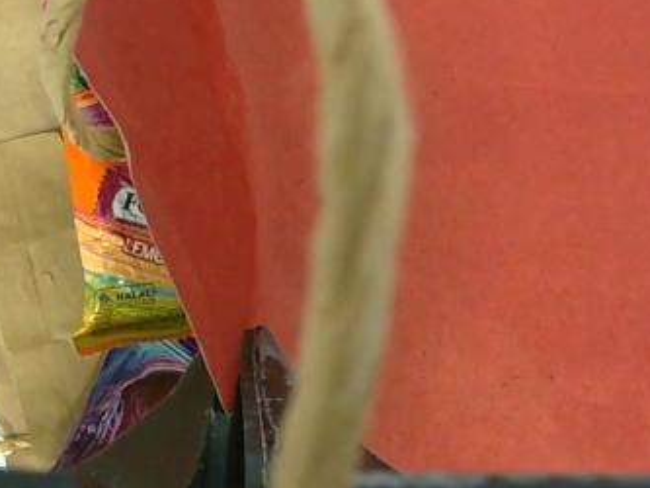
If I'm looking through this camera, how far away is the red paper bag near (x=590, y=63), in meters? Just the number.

0.279

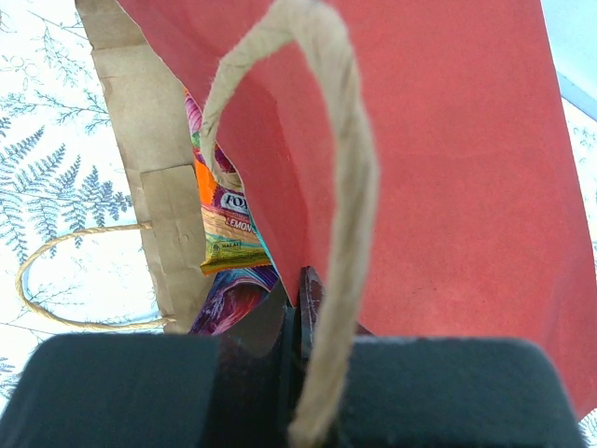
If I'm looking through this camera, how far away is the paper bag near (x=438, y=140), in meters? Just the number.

0.280

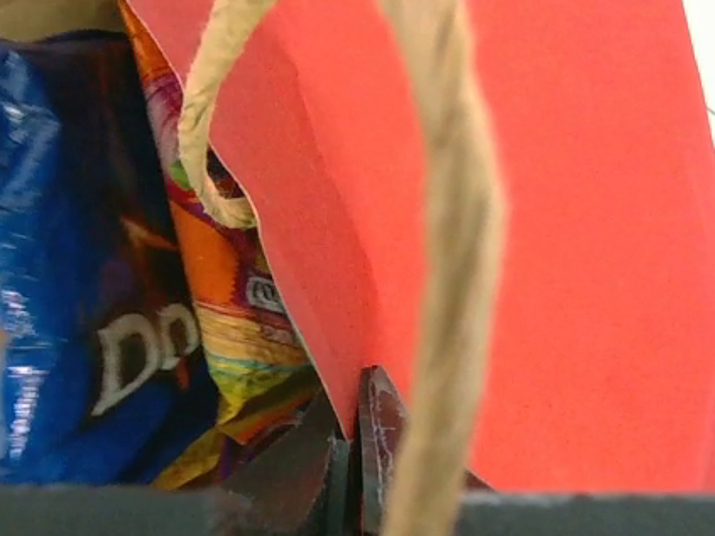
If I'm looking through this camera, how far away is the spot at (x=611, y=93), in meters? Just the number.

0.264

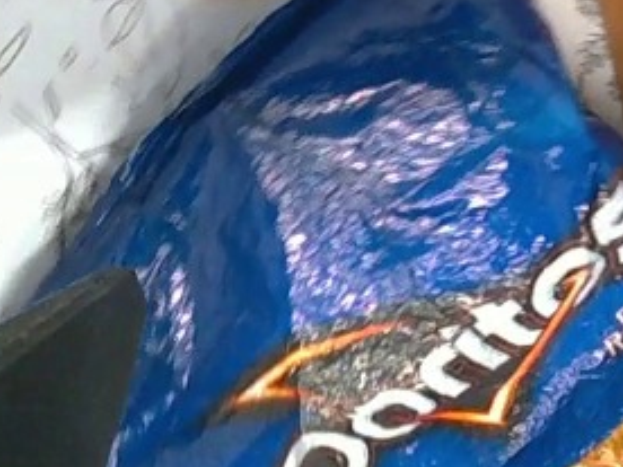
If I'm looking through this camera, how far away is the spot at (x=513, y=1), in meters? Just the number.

0.193

